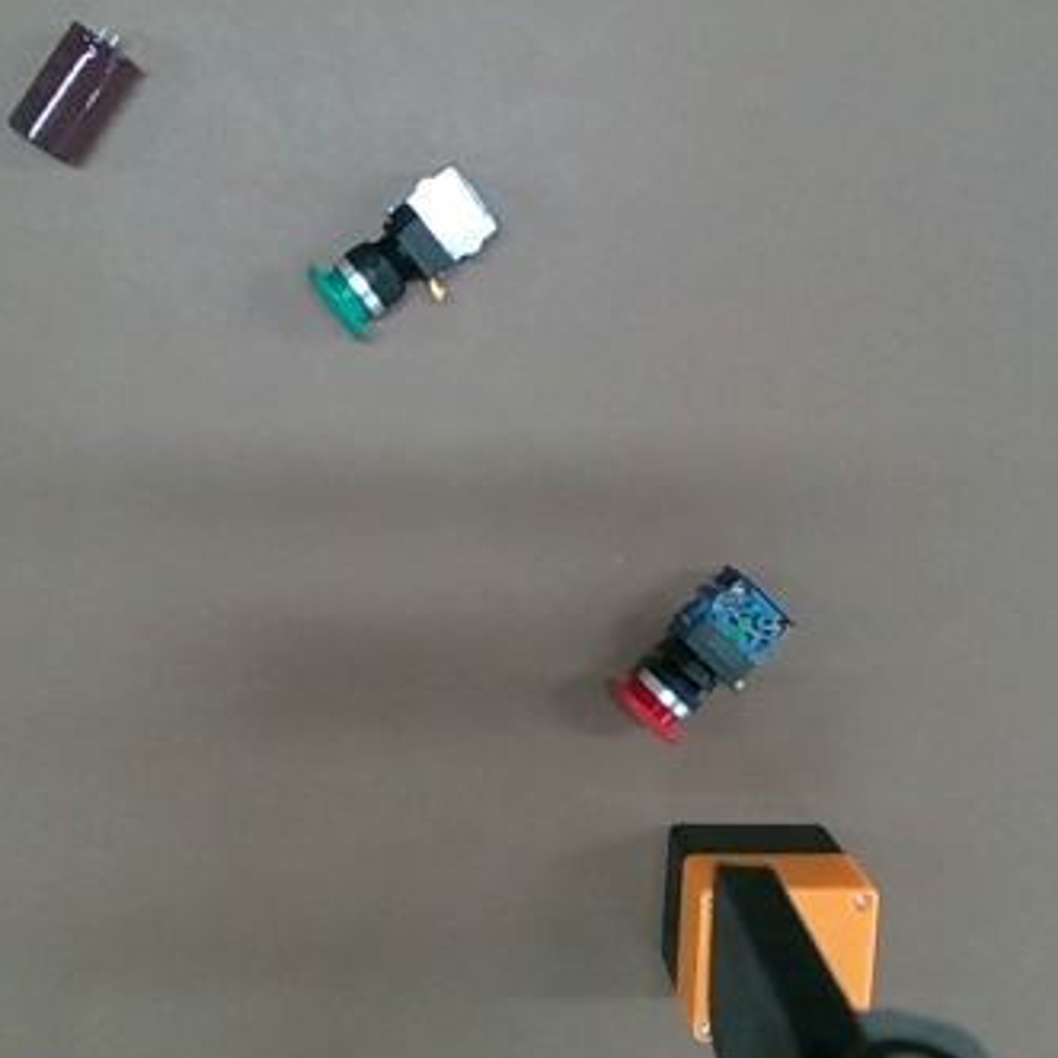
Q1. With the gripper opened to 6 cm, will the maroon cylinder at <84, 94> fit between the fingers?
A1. yep

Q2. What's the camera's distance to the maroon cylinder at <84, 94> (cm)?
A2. I'd say 50.4 cm.

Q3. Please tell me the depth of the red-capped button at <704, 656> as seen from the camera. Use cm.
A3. Somewhere near 54.4 cm.

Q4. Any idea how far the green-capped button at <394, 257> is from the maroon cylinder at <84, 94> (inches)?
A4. ~5.6 in

